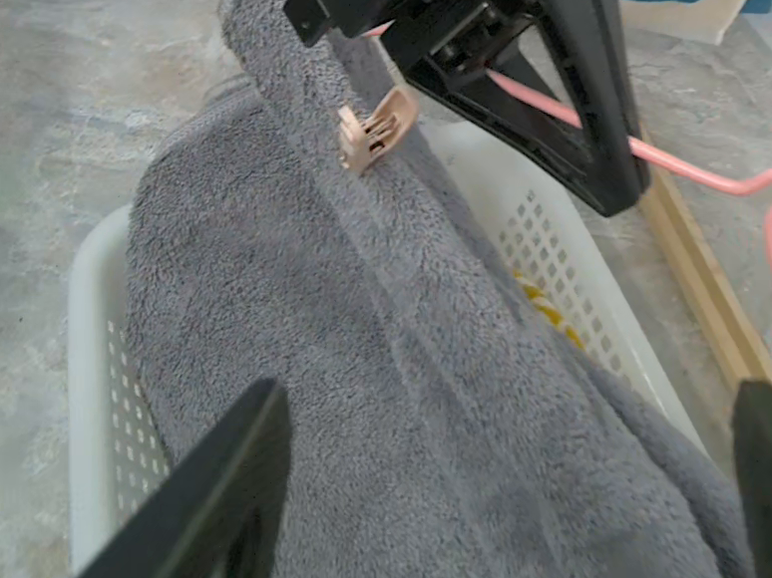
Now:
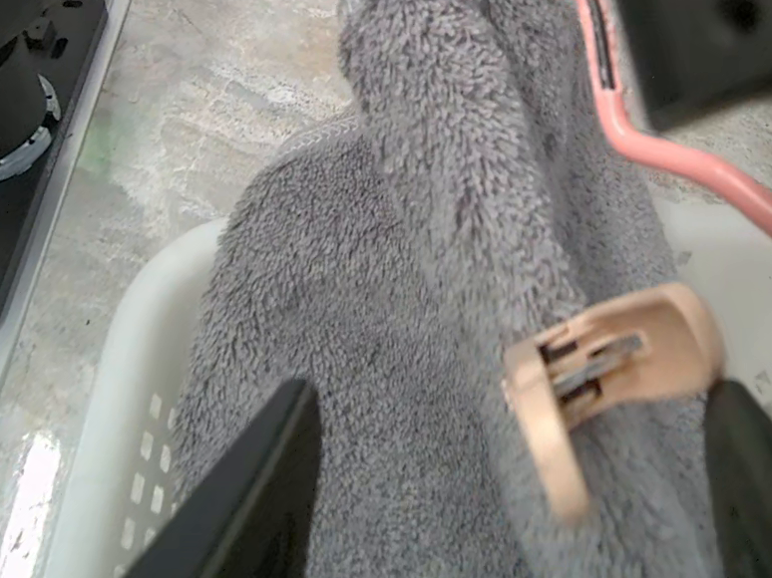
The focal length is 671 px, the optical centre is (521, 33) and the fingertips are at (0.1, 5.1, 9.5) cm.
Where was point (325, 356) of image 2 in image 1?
[219, 264]
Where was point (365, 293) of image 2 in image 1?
[237, 222]
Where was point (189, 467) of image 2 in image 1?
[140, 354]
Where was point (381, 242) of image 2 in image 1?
[242, 187]
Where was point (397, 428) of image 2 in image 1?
[274, 292]
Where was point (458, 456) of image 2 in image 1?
[316, 299]
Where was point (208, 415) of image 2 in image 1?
[148, 320]
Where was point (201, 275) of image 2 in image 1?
[123, 239]
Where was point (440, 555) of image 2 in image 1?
[312, 344]
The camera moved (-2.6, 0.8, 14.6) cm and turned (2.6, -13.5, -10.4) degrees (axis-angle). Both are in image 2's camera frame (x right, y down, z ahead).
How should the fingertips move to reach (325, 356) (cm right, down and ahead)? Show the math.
Match in image 1: (219, 264)
Lens distortion: small
Corrected for the turn = (219, 264) rotated by (-2.6, 13.5, 10.4) degrees = (354, 238)
Disparity in y = 238 - 356 = -118 px
Pixels from centre = 238 - 33 = 205 px
Depth = (focal length * move down - pixels from centre * move ahead) / disparity = (671 * 0.8 - 205 * 14.6) / (-118) = (536.8 - 2993) / (-118) = -2456.2 / (-118) = 20.8 cm
Right of the camera: about -6.1 cm
Down from the camera: about 9.3 cm
Offset = (right, down, depth) - fingertips = (-6.1, 9.3, 20.8) - (0.1, 5.1, 9.5) = (-6.2, 4.2, 11.3) cm
Between the fingers? no
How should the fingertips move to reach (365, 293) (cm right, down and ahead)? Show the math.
Match in image 1: (237, 222)
Lens distortion: small
Corrected for the turn = (237, 222) rotated by (-2.6, 13.5, 10.4) degrees = (377, 203)
Disparity in y = 203 - 293 = -90 px
Pixels from centre = 203 - 33 = 170 px
Depth = (focal length * move down - pixels from centre * move ahead) / disparity = (671 * 0.8 - 170 * 14.6) / (-90) = (536.8 - 2482) / (-90) = -1945.2 / (-90) = 21.6 cm
Right of the camera: about -5.0 cm
Down from the camera: about 7.8 cm
Offset = (right, down, depth) - fingertips = (-5.0, 7.8, 21.6) - (0.1, 5.1, 9.5) = (-5.1, 2.7, 12.1) cm
Between the fingers? no
